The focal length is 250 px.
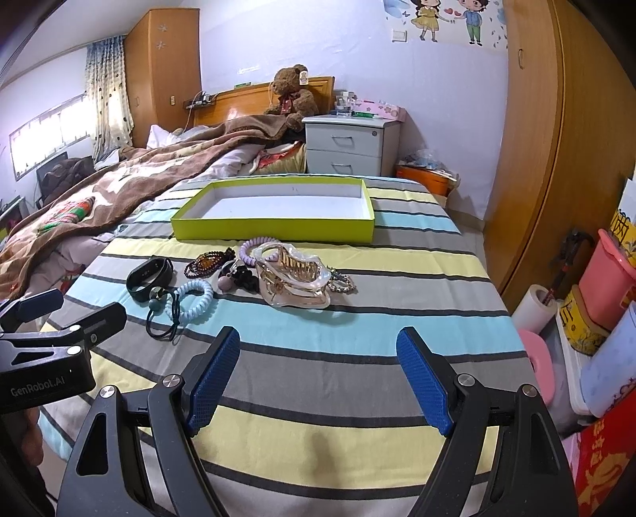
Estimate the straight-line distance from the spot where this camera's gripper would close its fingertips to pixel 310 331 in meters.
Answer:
0.072

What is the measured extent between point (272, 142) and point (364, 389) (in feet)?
3.999

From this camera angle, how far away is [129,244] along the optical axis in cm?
31.6

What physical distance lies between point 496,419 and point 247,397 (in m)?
0.153

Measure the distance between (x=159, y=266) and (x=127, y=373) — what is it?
0.148 m

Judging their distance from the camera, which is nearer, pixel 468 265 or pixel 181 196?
pixel 468 265

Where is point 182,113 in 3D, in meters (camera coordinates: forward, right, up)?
(1.713, -1.258, 1.447)

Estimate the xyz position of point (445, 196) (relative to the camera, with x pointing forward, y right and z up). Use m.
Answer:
(1.143, 0.690, 0.376)

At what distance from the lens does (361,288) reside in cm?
23.8

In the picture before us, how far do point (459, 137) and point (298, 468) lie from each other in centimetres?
155.2

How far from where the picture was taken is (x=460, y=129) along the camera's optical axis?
1058 millimetres

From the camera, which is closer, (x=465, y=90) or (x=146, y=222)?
(x=146, y=222)

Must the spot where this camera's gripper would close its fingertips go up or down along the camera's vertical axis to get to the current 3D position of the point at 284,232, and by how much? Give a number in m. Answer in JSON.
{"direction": "up", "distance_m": 0.079}

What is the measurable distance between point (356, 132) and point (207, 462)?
1.152 metres

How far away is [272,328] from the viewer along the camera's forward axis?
0.202 metres

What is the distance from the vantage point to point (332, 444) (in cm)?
12.5

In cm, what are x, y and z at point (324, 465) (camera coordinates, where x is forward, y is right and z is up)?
(11.4, 0.5, -12.2)

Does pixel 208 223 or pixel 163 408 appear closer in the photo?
pixel 163 408

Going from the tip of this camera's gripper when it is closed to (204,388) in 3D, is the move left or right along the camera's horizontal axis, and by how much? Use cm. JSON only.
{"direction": "left", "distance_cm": 4.0}

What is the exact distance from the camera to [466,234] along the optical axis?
1.266m

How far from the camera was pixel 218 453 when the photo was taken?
11.6 cm

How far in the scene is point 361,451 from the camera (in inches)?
4.72

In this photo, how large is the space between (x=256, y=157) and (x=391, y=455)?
113.9 centimetres

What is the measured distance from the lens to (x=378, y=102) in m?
1.208

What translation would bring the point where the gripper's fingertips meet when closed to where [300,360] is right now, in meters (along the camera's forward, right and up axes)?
(0.049, -0.013, -0.035)

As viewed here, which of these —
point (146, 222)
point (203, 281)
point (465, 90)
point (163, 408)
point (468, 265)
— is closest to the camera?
point (163, 408)

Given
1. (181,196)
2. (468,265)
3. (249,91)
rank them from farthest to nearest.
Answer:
(249,91) > (181,196) > (468,265)
